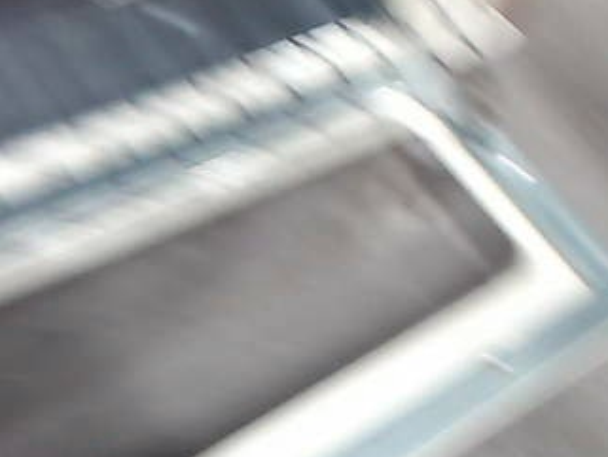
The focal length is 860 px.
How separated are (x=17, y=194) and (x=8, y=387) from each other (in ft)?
0.238

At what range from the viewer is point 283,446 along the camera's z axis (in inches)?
11.33

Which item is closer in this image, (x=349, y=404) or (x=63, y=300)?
(x=349, y=404)

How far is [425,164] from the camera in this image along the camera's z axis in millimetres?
433

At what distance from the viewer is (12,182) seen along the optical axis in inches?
13.45

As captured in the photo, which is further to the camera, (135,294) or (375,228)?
(375,228)

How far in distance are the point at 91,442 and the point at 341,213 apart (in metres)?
0.155

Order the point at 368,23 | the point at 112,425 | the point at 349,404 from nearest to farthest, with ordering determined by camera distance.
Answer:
the point at 349,404 → the point at 112,425 → the point at 368,23

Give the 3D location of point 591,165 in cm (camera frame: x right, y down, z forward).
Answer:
(15.4, -3.4, 45.6)

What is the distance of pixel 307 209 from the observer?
1.322 ft

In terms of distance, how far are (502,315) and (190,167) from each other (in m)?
0.147

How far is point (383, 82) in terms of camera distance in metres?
0.422

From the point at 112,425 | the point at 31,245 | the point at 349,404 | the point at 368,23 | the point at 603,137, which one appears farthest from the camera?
the point at 603,137

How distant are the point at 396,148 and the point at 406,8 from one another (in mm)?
74

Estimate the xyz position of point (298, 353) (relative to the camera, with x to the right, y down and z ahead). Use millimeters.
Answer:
(-3, 52, 358)

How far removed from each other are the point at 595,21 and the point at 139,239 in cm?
31.9

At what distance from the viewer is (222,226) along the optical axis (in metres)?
0.389

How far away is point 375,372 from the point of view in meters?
0.314

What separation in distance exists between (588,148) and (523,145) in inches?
1.50

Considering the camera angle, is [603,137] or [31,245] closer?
[31,245]

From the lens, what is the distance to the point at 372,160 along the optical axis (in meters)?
0.428

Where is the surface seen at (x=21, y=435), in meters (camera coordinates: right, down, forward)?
(-0.103, 0.076, 0.319)

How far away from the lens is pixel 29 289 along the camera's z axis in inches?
13.94
